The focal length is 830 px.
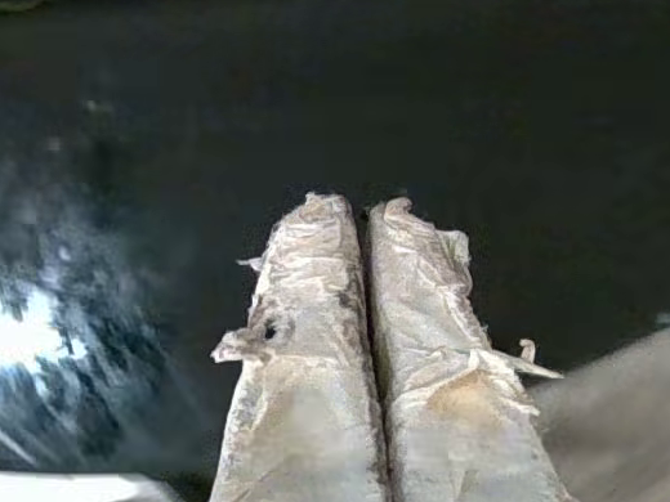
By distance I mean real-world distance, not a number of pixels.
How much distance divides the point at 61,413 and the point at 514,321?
172 mm

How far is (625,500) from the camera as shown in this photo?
0.66m

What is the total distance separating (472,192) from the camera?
300 mm

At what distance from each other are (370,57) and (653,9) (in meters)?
0.10

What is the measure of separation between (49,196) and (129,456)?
0.356 feet

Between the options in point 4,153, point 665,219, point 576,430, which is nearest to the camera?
point 665,219

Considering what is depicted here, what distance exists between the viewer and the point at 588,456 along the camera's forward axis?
67.3 centimetres

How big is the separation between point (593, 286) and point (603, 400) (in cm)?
42.3

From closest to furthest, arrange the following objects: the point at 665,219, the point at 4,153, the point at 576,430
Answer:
1. the point at 665,219
2. the point at 4,153
3. the point at 576,430

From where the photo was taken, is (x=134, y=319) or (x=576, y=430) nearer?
(x=134, y=319)

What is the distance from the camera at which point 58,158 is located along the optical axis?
1.080 ft

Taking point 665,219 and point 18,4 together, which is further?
point 18,4

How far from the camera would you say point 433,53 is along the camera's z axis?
0.31 metres

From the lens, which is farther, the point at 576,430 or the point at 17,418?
the point at 576,430

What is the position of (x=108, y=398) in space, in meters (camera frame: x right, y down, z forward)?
(-0.086, 0.056, 0.307)

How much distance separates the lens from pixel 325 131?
313mm

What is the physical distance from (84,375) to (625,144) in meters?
0.21

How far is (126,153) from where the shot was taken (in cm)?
32.5

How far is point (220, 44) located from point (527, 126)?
0.12 m

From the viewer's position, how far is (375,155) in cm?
30.8

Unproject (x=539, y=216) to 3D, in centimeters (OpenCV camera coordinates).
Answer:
(7.1, -1.2, 29.6)

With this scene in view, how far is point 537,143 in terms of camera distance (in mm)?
301

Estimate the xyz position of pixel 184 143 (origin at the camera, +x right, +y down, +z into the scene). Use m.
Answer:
(-0.059, -0.042, 0.322)
